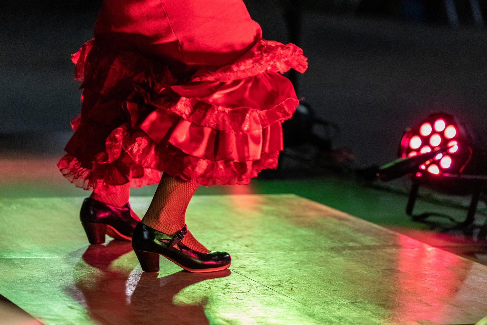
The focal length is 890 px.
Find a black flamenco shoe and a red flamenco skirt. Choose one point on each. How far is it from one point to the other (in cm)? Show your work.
Black flamenco shoe: at (173, 251), depth ≈ 209.9 cm
Red flamenco skirt: at (178, 117), depth ≈ 199.5 cm
Difference in the image plane ≈ 31.0 cm
Depth difference = 209.9 - 199.5 = 10.4 cm
Straight-line distance = sqrt(difference in the image plane^2 + depth difference^2) = sqrt(31.0^2 + 10.4^2) = 32.7 cm
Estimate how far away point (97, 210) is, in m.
2.30
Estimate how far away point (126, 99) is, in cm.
205.9
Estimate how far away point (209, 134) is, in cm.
200.8
